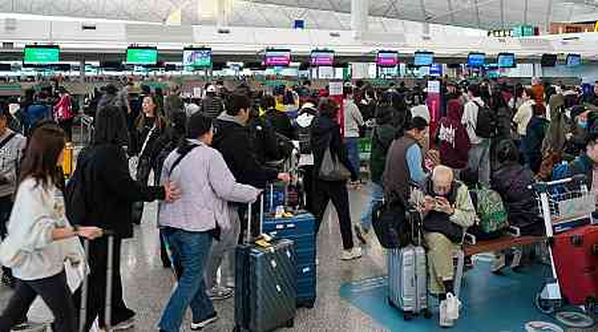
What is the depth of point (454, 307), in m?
4.51
